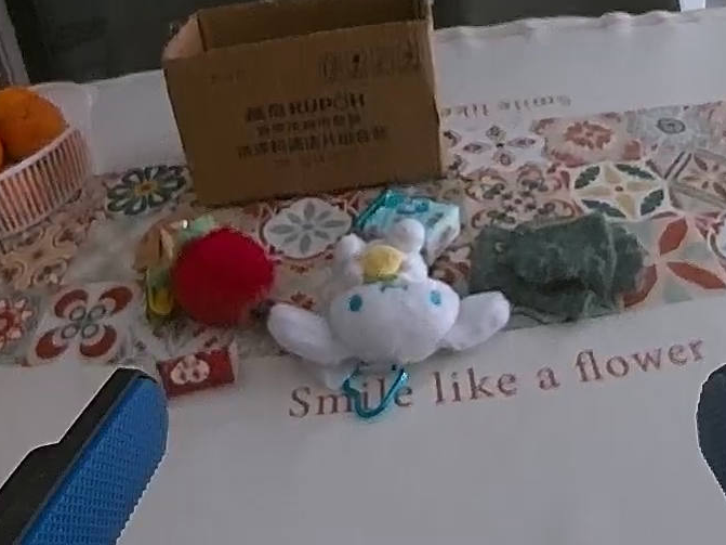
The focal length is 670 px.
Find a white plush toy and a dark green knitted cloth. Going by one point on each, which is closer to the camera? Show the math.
White plush toy: at (386, 318), depth ≈ 40.4 cm
Dark green knitted cloth: at (572, 269), depth ≈ 44.8 cm
Compare the depths: 40.4 < 44.8
Answer: white plush toy
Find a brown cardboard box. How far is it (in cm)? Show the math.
Pixel: (314, 93)
Edge pixels: (172, 108), (434, 76)
Size in pixels = √((434 - 172)² + (108 - 76)²) = 264 px
True size ≈ 22.8 cm
Distance from the camera = focal length · true size / size in pixels = 670 · 22.8 / 264 = 57.9 cm
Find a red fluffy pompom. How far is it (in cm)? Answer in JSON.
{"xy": [224, 274], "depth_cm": 45.3}
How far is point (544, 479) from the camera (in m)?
0.345
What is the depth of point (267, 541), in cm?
32.3
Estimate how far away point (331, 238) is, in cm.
55.2
